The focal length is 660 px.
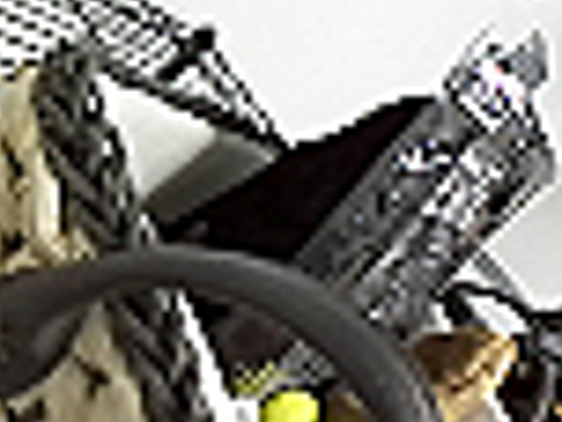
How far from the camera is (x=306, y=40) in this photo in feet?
3.774

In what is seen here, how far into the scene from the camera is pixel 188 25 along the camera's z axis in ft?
3.066

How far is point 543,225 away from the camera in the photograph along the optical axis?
13.440ft

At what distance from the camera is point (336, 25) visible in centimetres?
117.1

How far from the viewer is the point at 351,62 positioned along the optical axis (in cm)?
130.9

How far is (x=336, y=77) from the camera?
1.323 meters

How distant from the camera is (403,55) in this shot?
4.649ft

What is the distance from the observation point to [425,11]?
1.316 metres

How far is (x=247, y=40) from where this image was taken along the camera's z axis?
1.055m
